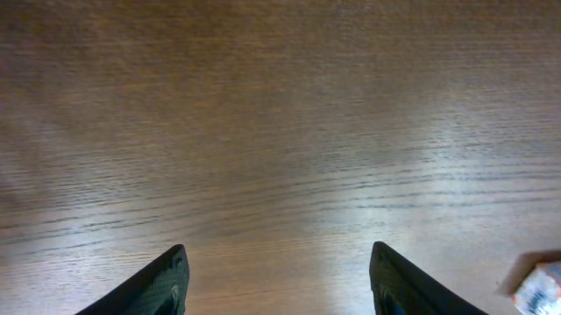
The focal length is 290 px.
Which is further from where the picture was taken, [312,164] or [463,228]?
[463,228]

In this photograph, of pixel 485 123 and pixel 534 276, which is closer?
pixel 485 123

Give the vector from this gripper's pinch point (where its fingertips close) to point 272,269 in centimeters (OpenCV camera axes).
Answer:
(-0.6, 4.5, 10.7)

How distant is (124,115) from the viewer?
13.7cm

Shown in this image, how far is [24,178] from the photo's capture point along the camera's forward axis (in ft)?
0.48

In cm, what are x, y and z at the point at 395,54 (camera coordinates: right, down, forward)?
(5.6, -5.1, 13.9)

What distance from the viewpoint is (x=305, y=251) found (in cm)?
19.8

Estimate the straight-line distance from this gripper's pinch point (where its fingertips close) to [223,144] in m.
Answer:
0.07

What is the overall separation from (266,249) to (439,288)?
0.460ft

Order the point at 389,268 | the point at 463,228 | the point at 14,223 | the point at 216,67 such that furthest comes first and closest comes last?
the point at 463,228 → the point at 14,223 → the point at 216,67 → the point at 389,268

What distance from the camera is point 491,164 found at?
18.1 centimetres

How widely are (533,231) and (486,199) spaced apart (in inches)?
2.61

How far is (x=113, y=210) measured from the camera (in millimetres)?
161

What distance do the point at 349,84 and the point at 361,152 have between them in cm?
4.2

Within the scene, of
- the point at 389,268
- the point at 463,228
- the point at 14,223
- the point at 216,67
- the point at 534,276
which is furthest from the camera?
the point at 534,276

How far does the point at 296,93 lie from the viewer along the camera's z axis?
5.61 inches

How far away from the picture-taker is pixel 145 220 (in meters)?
0.17

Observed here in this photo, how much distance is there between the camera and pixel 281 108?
0.476 feet

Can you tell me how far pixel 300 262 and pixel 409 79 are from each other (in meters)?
0.14

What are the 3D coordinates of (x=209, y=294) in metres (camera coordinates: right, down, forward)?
(-0.052, 0.100, 0.207)

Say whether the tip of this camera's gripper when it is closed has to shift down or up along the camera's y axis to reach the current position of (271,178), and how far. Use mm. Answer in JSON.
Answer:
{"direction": "up", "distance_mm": 22}

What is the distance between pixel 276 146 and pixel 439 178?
10.9 cm

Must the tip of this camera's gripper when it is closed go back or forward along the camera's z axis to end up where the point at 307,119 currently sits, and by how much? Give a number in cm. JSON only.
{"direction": "forward", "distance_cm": 5.5}

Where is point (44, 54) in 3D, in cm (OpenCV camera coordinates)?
(-10.1, -4.4, 12.0)

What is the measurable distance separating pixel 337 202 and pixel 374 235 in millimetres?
45

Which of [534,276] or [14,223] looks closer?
[14,223]

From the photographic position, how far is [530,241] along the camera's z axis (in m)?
0.23
